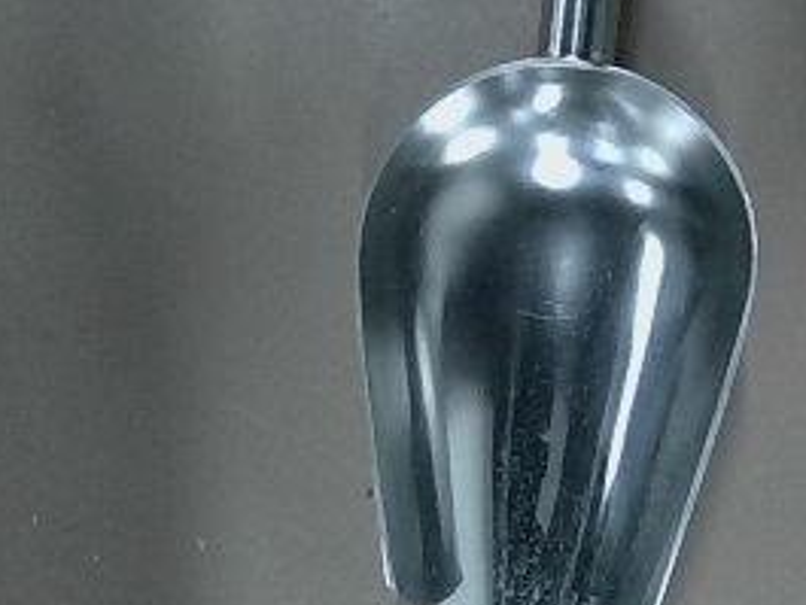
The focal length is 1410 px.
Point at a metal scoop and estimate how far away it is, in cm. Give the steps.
Pixel: (555, 220)
Opposite edges: (396, 145), (719, 145)
Size in the image = 719 − 396 = 323 px
True size ≈ 7.7 cm
Depth = focal length × true size ÷ size in the image = 1410 × 7.7 ÷ 323 = 33.6 cm
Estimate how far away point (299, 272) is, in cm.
37.4
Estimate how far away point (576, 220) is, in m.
0.338
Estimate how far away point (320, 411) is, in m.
0.373
